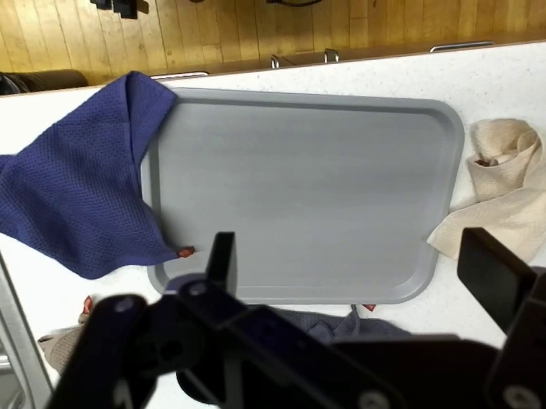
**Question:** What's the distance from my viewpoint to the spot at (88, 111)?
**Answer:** It's about 0.495m away.

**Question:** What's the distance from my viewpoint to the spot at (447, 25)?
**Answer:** It's about 1.330m away.

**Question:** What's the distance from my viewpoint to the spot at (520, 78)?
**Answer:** It's about 0.529m away.

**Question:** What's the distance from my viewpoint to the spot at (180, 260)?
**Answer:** It's about 0.589m away.

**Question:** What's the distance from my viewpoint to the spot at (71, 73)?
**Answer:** It's about 1.244m away.

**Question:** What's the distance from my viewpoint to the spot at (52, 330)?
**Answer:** It's about 0.621m away.

